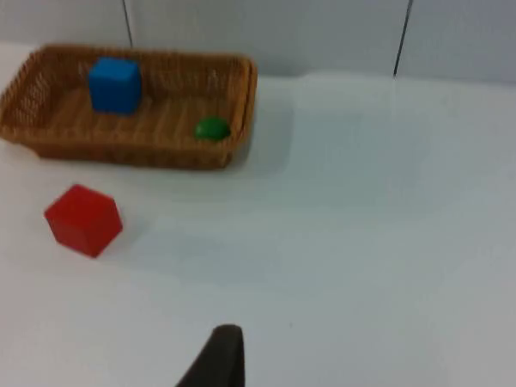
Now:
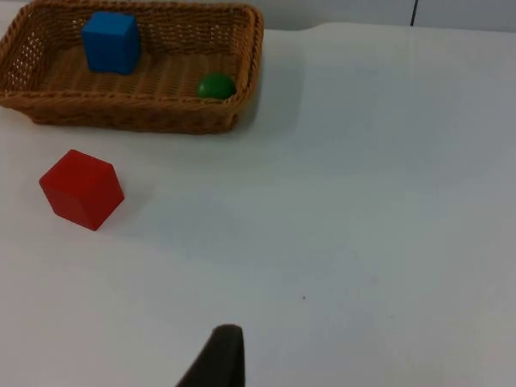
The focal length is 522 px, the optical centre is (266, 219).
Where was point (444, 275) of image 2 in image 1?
[421, 305]
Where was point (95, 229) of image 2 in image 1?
[95, 256]
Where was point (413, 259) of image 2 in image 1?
[393, 290]
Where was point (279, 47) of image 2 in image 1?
[271, 94]
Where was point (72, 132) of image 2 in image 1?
[75, 167]
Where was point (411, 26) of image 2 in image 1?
[394, 76]
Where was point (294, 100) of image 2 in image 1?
[284, 142]
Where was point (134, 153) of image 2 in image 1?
[133, 188]
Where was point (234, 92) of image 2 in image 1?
[229, 134]
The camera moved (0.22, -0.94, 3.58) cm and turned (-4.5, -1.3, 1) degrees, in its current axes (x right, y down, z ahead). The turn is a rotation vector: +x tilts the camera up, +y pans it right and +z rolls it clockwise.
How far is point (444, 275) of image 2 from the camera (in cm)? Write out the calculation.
In image 1: (421, 305)
Lens distortion: small
With the camera's turn undone = (421, 305) rotated by (4.5, 1.3, -1) degrees = (434, 261)
Parallax in y = 261 - 275 = -14 px
Pixels from centre = 261 - 219 = 42 px
Depth = (focal length * move down - pixels from centre * move ahead) / parallax = (522 * (-0.94) - 42 * 3.58) / (-14) = (-490.68 - 150.36) / (-14) = -641.04 / (-14) = 45.8 cm
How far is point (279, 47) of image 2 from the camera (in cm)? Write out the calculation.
In image 1: (271, 94)
Lens distortion: small
With the camera's turn undone = (271, 94) rotated by (4.5, 1.3, -1) degrees = (281, 49)
Parallax in x = 281 - 279 = 2 px, too small to triangulate
Depth ~ 70.3 cm
